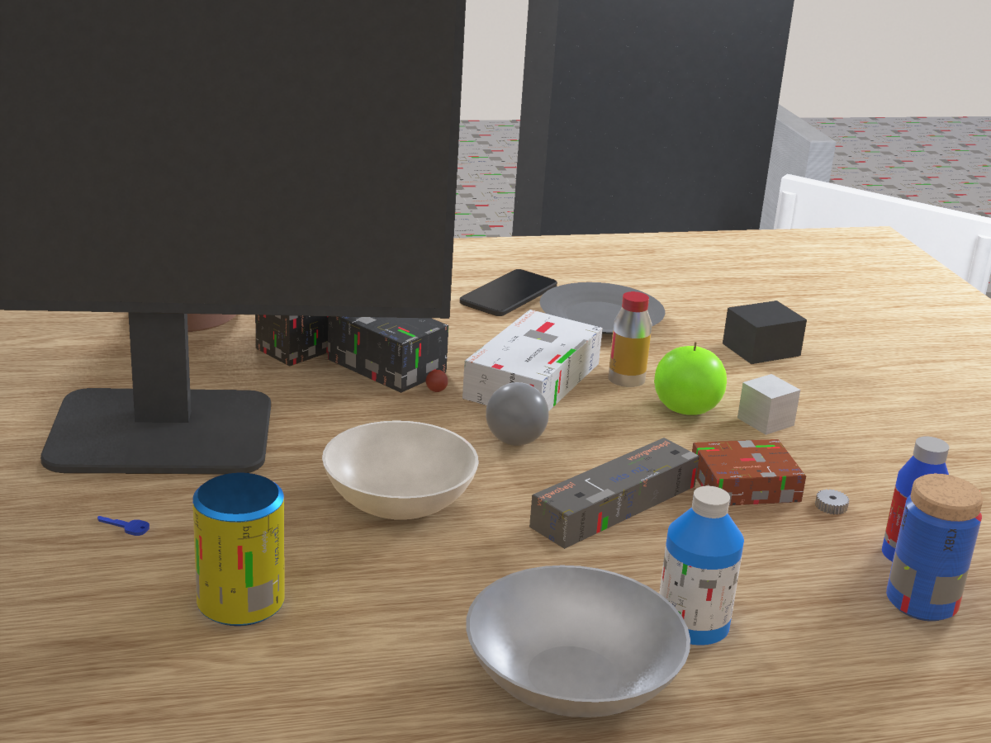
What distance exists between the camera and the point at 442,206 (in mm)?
1364

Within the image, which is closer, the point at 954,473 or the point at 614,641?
the point at 614,641

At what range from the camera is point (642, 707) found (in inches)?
43.36

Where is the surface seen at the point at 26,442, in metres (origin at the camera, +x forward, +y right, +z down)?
(1.417, -0.479, 0.072)

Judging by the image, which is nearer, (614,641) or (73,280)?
(614,641)

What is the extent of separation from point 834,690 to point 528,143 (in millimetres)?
1889

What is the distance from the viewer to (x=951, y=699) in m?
1.134

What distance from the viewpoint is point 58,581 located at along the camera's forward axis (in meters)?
1.205

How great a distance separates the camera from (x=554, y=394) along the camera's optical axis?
1.551 meters

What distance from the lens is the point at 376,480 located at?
54.38 inches

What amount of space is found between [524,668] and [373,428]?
1.167 feet

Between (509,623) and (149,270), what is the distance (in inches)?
20.18

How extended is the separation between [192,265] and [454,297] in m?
0.518

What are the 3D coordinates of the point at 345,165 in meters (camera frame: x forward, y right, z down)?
(1.336, -0.144, -0.198)

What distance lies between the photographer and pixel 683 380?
151.9 centimetres

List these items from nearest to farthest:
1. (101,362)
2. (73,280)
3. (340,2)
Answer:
(340,2)
(73,280)
(101,362)

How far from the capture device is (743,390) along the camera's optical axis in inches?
60.82
